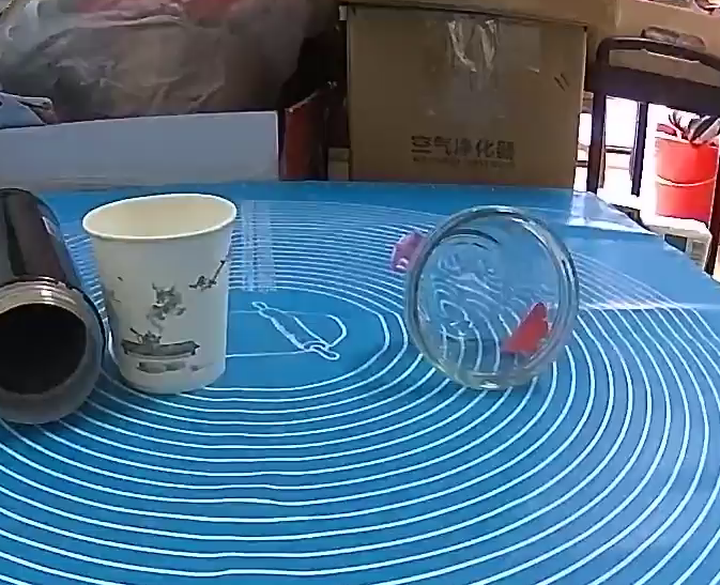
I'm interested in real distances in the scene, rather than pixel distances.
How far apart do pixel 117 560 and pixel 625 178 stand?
2.121 m

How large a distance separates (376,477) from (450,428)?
54 mm

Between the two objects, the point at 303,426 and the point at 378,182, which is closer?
the point at 303,426

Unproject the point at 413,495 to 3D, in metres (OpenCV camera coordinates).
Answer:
(0.021, 0.076, 0.298)

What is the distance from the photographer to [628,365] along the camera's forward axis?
1.382 ft

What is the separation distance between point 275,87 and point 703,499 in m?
0.667

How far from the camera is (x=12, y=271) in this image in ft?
1.090

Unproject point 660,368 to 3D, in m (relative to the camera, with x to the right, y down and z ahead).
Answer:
(0.167, 0.035, 0.419)

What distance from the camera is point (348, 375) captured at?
38.9 cm

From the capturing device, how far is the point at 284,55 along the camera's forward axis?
0.860m

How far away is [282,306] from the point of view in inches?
18.56

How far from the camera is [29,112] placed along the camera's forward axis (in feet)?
2.325

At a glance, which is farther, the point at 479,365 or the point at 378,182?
the point at 378,182

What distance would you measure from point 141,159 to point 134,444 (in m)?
0.471

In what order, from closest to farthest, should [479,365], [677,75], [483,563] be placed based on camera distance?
[483,563] < [479,365] < [677,75]

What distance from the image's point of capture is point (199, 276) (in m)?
0.347

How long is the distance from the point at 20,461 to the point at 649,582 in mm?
252

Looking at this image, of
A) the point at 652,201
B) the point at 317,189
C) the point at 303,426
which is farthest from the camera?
the point at 652,201

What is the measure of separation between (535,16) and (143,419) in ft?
1.824

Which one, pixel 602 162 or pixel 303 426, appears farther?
pixel 602 162

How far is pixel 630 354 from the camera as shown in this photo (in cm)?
43.3

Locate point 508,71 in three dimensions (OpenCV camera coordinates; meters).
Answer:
(0.160, -0.232, 0.805)

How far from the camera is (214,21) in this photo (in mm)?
782
